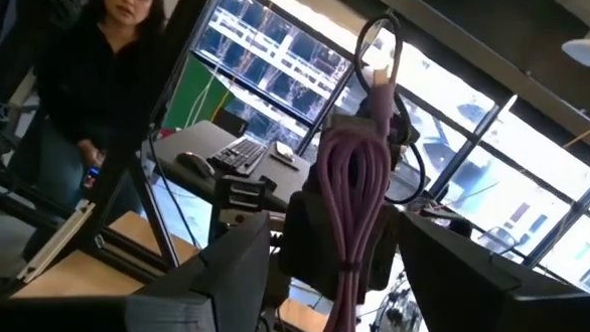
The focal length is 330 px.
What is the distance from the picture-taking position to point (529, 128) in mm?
3533

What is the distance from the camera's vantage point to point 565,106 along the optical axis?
330.2 centimetres

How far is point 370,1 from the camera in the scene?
328.6 centimetres

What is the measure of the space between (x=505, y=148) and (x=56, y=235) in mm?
4153

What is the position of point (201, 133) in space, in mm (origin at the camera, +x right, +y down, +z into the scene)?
(-382, -135, 1359)

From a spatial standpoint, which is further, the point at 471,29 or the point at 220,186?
the point at 471,29

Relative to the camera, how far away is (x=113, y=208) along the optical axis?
653 millimetres

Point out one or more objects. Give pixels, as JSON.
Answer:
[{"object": "cable", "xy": [354, 192]}, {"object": "person", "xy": [91, 77]}]

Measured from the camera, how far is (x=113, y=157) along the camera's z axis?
0.583 metres

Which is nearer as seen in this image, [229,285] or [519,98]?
[229,285]

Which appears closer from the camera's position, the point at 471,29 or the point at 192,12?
the point at 192,12

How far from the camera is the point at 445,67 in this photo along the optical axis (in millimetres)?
3480

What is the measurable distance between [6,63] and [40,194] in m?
0.261

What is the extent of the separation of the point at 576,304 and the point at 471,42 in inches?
153.92

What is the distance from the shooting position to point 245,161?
1.252 m

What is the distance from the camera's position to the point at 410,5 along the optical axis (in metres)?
3.243

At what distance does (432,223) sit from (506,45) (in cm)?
401.2

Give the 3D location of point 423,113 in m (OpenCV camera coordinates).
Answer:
(1.449, -0.596, 3.612)
